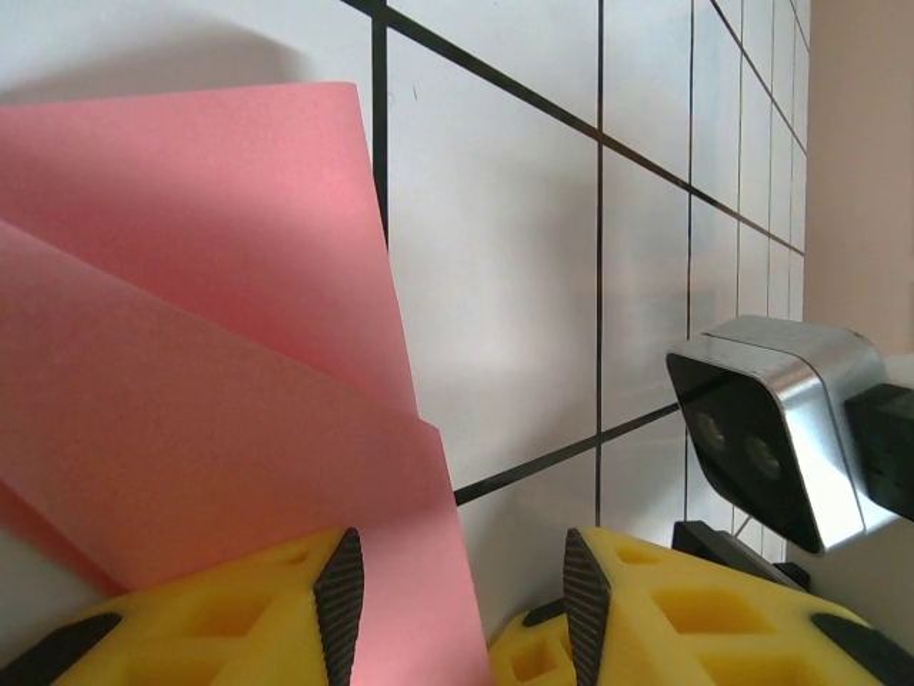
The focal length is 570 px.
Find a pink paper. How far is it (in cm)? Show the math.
Position in the image: (176, 446)
Edges: (189, 571), (288, 360)
Span in the image = √((288 − 189)² + (571 − 360)²) = 233 px
Actual span ≈ 3.1 cm
Depth = focal length × actual span / span in the image = 570 × 3.1 / 233 = 7.6 cm
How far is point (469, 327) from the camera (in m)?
0.132
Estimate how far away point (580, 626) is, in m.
0.086
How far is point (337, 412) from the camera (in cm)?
9.0
